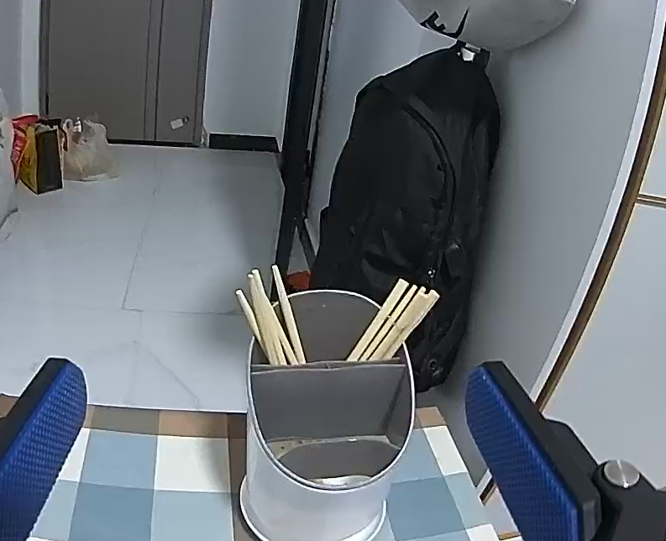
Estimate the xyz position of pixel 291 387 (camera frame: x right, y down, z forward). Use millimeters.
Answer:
(-27, 78, 340)

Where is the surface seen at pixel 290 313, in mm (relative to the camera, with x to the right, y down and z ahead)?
(-29, 30, 355)

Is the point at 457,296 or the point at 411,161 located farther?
the point at 457,296

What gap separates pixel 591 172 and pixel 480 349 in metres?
0.272

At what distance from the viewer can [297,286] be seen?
1321 millimetres

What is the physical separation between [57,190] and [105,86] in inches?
30.35

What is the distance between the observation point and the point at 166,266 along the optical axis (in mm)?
1472

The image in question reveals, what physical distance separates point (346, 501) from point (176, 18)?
2.402 m

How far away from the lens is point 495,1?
16.89 inches

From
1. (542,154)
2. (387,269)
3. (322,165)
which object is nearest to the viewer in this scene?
(542,154)

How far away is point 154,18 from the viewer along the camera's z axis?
214.0cm

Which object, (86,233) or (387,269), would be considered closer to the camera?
(387,269)

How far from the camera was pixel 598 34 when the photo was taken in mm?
404

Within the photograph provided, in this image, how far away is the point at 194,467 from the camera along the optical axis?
41.4 cm

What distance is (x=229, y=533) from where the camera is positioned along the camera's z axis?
14.27 inches

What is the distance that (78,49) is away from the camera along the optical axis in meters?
2.131

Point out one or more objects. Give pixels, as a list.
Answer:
- utensil holder (327, 439)

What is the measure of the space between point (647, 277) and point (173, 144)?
2.380 metres
